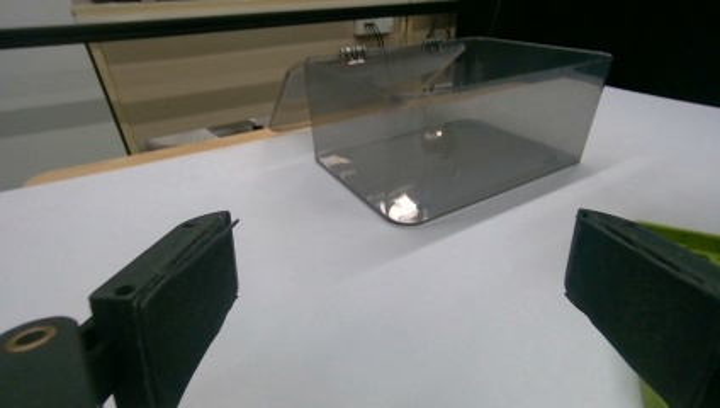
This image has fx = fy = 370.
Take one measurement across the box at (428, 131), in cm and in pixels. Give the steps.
Actual size ≈ 25.4 cm
Edges: (313, 141), (590, 118)
Size in pixels = √((590 − 313)² + (141 − 118)²) = 278 px
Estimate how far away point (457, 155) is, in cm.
26.3
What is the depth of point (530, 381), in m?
0.165
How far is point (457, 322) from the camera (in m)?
0.197
